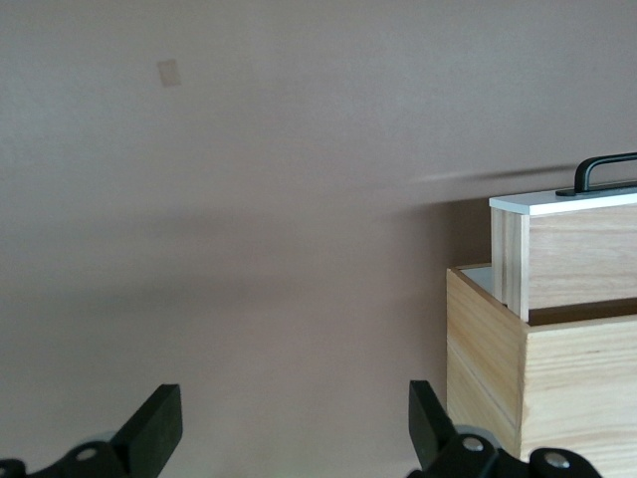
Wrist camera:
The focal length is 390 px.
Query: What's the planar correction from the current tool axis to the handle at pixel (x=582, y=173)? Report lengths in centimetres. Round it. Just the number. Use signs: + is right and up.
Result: 27, 11
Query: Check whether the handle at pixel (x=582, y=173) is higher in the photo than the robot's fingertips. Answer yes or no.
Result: yes
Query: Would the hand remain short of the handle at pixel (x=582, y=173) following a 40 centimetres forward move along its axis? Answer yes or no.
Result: no
